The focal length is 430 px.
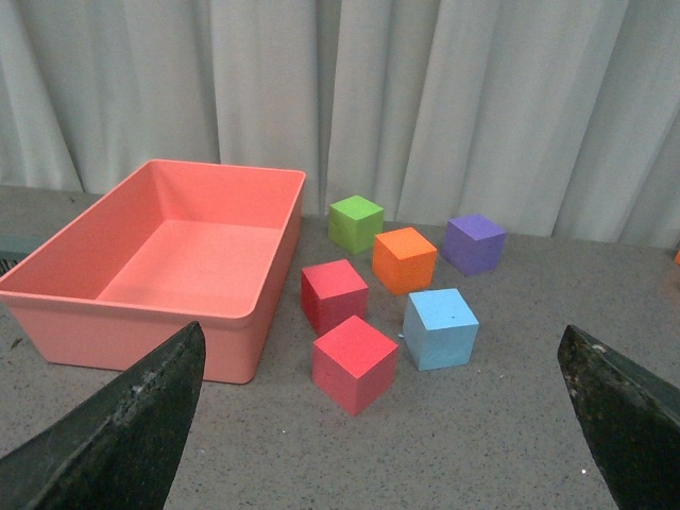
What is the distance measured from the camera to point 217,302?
527 mm

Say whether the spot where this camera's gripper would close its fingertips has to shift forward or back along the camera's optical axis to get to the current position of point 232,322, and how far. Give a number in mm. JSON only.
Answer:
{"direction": "forward", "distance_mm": 259}

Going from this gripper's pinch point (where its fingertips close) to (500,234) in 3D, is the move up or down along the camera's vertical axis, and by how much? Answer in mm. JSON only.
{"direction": "up", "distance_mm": 56}

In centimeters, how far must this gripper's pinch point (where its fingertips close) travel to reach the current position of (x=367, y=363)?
29.3

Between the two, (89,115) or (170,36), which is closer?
(170,36)

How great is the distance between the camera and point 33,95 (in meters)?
0.670

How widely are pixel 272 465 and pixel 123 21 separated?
25.27 inches

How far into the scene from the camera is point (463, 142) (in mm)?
634

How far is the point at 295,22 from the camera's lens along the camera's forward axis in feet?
1.896

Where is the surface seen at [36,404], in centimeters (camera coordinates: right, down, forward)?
(-28.5, 13.5, 39.5)

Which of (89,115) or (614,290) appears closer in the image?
(614,290)

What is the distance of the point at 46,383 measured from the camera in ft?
1.362

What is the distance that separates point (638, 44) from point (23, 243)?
896 mm

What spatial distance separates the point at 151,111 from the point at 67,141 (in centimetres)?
20.1

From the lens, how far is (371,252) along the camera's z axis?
64.5 centimetres

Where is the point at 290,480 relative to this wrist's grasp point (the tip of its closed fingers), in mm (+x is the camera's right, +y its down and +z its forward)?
(-50, 163, 246)

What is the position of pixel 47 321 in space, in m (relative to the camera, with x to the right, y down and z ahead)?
(-0.271, 0.056, 0.390)

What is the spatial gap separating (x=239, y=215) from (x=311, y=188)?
0.426 ft

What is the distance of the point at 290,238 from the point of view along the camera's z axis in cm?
55.9

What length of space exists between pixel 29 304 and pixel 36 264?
0.057 metres

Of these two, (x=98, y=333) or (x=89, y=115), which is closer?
(x=98, y=333)

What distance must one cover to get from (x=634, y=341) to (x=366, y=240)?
0.369m

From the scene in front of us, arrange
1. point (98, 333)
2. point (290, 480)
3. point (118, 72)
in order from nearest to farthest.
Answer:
point (290, 480) → point (98, 333) → point (118, 72)

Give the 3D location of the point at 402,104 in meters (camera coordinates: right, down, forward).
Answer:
(0.096, -0.237, 0.641)

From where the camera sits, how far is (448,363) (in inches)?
18.05

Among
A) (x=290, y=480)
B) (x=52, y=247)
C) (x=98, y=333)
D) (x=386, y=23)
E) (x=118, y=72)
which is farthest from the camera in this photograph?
(x=118, y=72)

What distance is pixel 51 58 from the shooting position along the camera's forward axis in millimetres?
662
